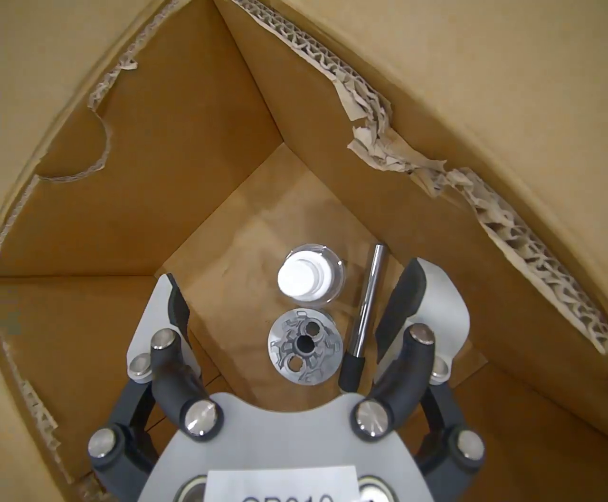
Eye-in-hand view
Where is the grey metal disc located with respect to the camera? Answer as x, y, z in millimetres, with axes x right, y down, z forward.
[8, 66, 174]
Relative to the camera, what is the 3D location of the white-capped bottle? Give three values in millimetres along the axes x right, y down, z forward.
[8, 14, 113]
